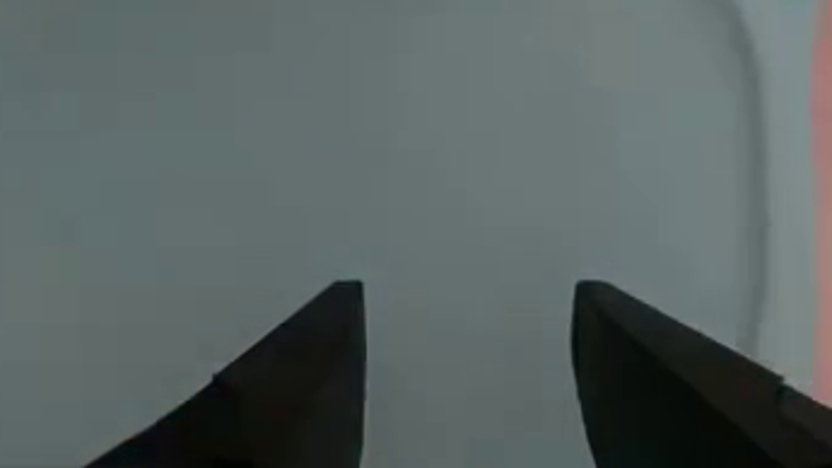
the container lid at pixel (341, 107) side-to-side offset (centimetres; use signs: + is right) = -2.5
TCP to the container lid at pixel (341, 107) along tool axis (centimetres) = 11.2
